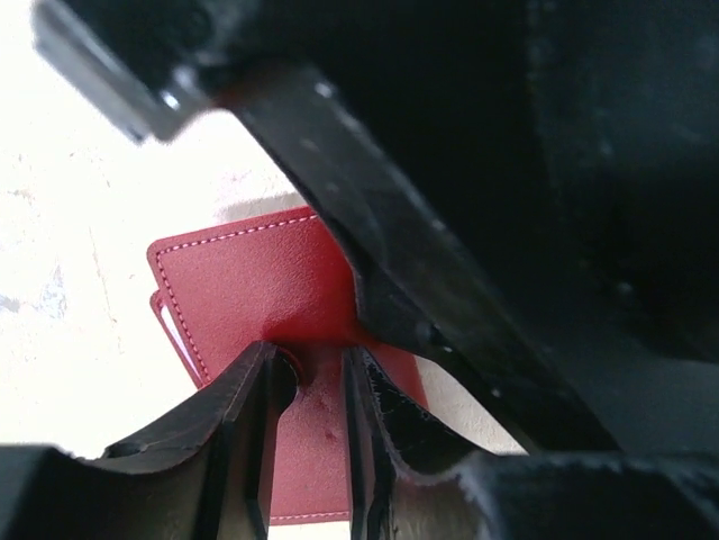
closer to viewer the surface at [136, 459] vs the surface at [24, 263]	The surface at [136, 459].
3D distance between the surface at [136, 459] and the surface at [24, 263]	17.0 centimetres.
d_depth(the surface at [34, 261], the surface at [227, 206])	3.2 centimetres.
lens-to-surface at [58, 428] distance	22.4 centimetres.
